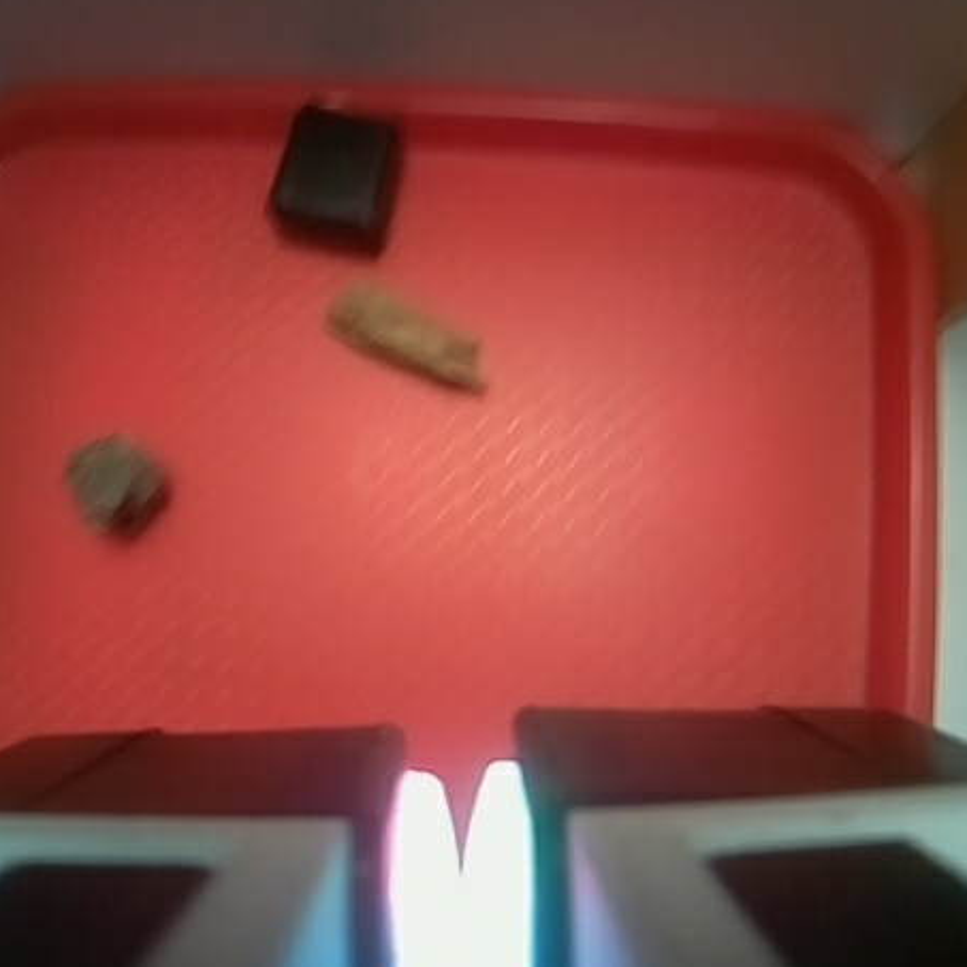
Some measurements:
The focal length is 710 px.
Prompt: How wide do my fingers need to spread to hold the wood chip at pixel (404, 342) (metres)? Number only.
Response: 0.023

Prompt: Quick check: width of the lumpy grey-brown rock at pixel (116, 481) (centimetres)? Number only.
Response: 3.7

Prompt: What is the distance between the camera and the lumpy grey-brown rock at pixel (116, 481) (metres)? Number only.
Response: 0.249

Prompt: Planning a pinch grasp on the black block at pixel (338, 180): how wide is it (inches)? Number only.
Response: 1.8

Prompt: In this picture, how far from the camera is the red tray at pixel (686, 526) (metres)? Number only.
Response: 0.261

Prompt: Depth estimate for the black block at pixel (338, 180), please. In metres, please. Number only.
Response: 0.266

